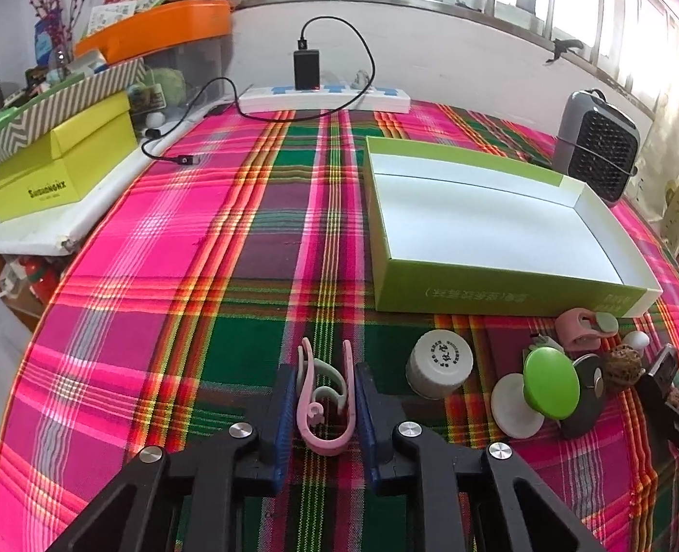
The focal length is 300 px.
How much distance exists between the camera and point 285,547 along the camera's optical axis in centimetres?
7.5

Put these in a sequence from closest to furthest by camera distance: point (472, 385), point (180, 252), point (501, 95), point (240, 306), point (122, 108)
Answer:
point (472, 385) → point (240, 306) → point (180, 252) → point (122, 108) → point (501, 95)

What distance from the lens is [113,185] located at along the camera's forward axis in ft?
0.82

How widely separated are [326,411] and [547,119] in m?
0.72

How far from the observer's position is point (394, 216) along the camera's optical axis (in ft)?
0.67

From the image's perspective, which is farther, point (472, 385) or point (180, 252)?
point (180, 252)

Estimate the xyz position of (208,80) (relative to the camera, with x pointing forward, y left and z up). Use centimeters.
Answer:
(43.0, 23.6, 37.0)

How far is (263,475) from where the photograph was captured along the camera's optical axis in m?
0.06

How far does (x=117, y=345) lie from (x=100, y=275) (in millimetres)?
69

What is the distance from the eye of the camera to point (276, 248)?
179mm

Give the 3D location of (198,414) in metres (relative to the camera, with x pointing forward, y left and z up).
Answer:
(0.109, 0.061, -0.059)

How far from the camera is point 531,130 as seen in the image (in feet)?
1.52

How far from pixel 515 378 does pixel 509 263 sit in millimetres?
87

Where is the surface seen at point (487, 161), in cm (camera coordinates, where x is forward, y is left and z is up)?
(22.4, -13.0, 10.2)

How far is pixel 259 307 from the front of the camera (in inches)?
5.86

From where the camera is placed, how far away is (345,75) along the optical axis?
1.614 ft

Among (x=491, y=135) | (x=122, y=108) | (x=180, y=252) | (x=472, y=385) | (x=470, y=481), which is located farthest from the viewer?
(x=491, y=135)

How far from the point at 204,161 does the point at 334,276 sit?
20.1 centimetres

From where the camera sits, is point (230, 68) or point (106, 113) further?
point (230, 68)

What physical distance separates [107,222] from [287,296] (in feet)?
0.63

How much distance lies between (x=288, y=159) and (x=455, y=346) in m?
0.22

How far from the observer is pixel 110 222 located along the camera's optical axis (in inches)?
7.87

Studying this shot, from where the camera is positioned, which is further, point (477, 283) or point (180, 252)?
point (180, 252)
